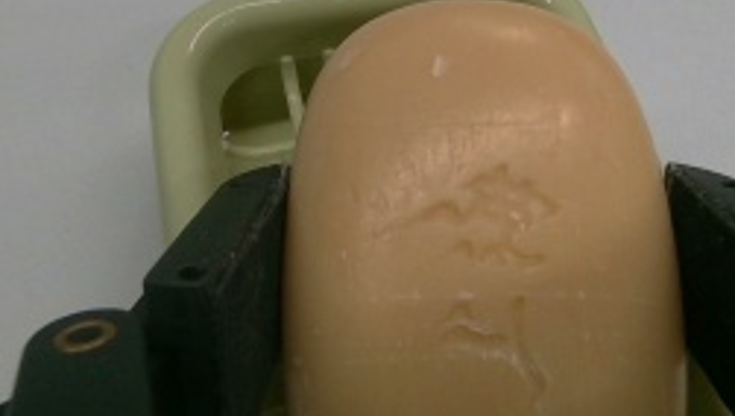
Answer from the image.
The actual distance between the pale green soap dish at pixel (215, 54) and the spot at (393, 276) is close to 6.3 cm.
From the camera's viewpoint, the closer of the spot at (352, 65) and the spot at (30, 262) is the spot at (352, 65).
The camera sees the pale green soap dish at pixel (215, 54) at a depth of 11.6 cm.
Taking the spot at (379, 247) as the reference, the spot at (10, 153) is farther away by 6.4 cm.
